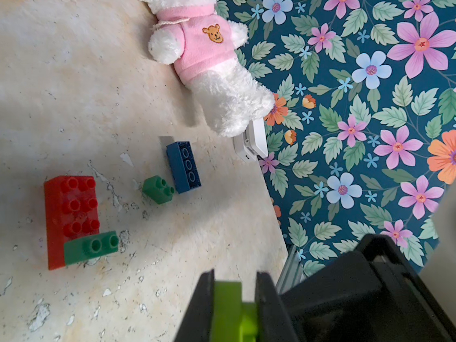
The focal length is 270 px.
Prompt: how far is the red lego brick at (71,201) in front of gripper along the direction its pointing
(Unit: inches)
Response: 4.1

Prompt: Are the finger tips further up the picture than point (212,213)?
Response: no

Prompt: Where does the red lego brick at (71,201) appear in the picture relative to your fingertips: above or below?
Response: above

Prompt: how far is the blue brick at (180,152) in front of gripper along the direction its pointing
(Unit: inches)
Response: 10.1

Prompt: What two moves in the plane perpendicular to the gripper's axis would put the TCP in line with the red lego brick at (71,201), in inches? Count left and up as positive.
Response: [5.1, -2.1]

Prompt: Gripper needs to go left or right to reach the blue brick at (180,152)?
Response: left

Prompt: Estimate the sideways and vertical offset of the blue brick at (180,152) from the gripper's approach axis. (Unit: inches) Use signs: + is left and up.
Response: [3.1, -4.1]

